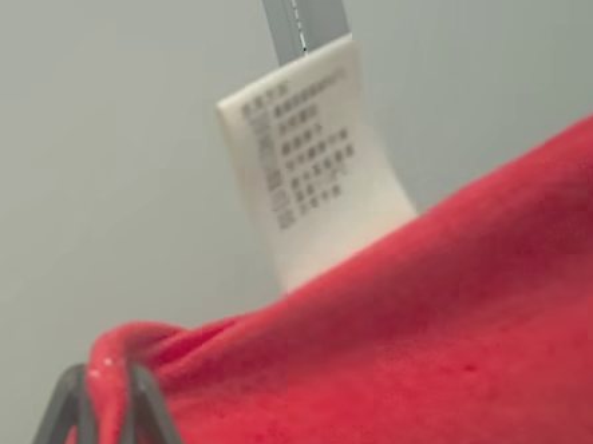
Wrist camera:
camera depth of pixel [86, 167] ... 21 inches.
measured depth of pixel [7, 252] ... 20 inches.
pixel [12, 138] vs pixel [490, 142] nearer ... Pixel [12, 138].
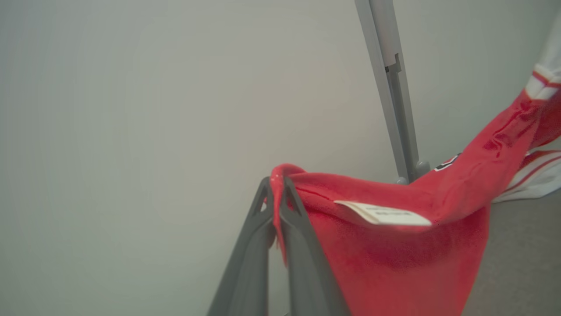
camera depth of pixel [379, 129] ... 17 inches.
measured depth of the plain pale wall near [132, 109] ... 11 inches.
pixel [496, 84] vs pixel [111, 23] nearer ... Pixel [111, 23].
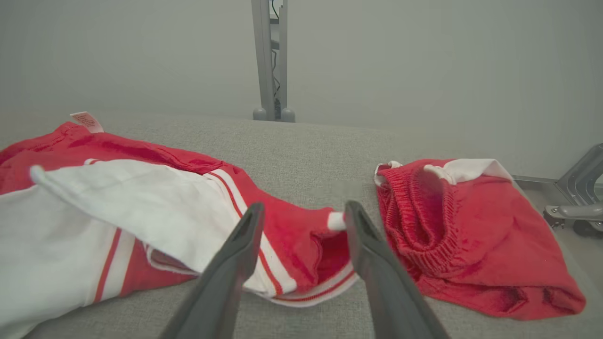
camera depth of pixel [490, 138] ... 25 inches.
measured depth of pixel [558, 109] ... 23 inches.
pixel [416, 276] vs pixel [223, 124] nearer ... Pixel [416, 276].
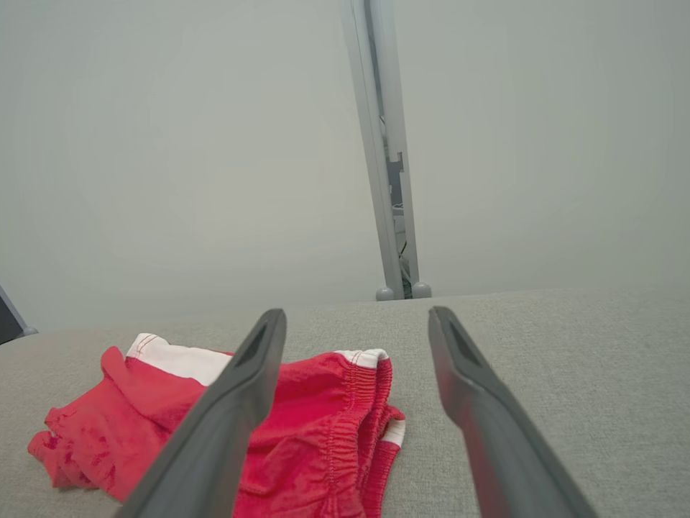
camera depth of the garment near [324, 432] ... 7 inches.
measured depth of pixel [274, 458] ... 7 inches.
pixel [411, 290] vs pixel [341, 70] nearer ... Pixel [341, 70].
